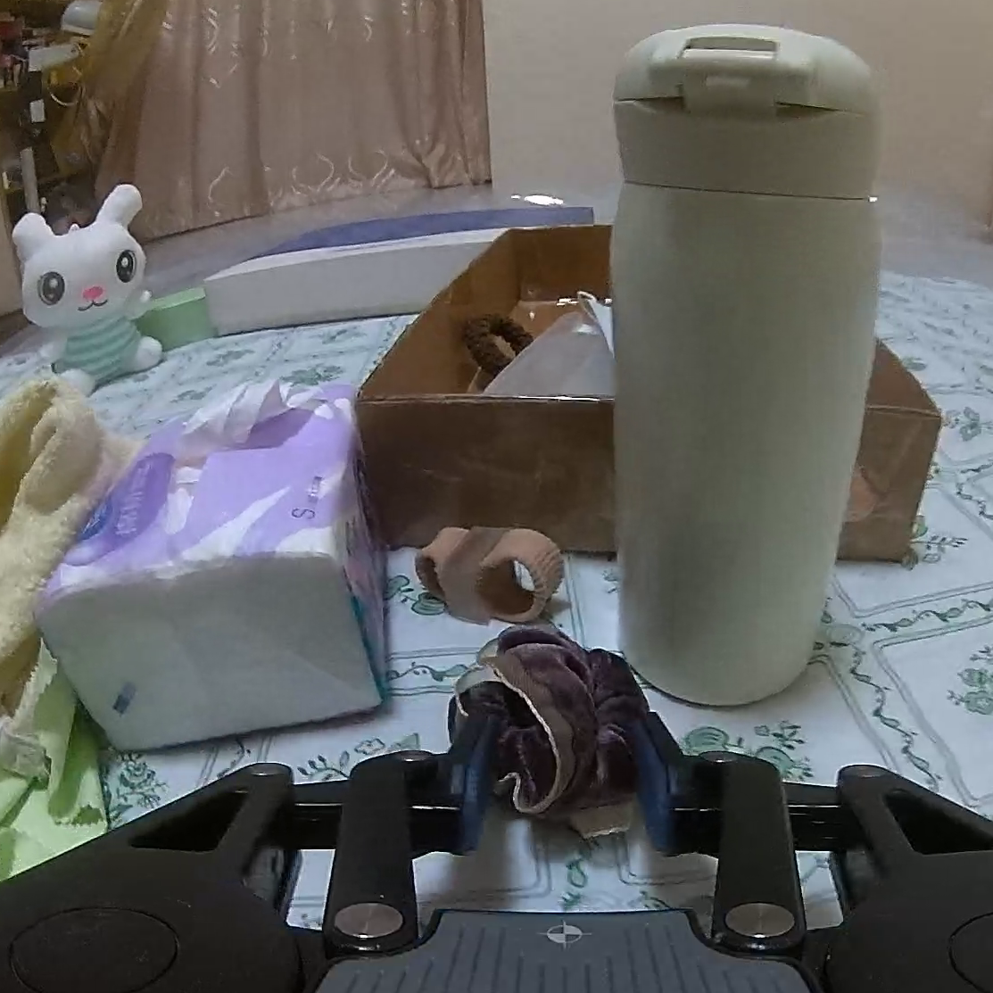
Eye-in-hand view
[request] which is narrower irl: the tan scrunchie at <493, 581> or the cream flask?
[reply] tan scrunchie
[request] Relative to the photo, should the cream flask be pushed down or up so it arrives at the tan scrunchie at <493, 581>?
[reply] down
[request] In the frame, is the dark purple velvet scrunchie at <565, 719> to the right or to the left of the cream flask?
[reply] left
